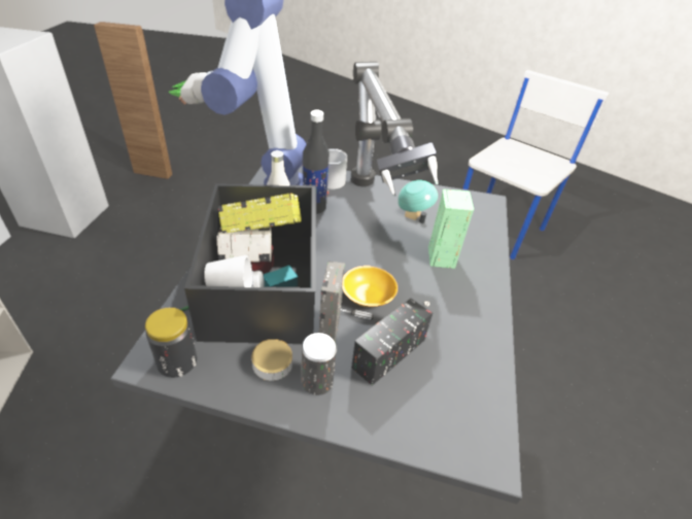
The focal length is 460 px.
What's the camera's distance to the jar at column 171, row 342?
0.852 m
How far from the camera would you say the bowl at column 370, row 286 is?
1.164 m
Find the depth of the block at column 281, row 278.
1.114 m
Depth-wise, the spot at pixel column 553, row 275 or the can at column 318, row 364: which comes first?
the can at column 318, row 364
